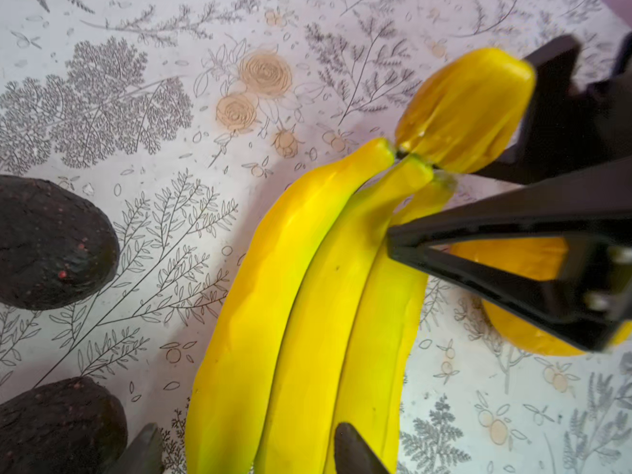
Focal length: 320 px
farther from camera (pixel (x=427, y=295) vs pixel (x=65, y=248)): pixel (x=427, y=295)
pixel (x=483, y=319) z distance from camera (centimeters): 22.3
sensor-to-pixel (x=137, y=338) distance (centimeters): 14.8
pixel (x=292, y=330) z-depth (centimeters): 14.2
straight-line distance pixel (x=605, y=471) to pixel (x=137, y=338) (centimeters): 27.8
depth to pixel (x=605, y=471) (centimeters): 21.9
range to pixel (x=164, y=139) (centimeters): 18.7
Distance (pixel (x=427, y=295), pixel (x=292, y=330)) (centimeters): 10.6
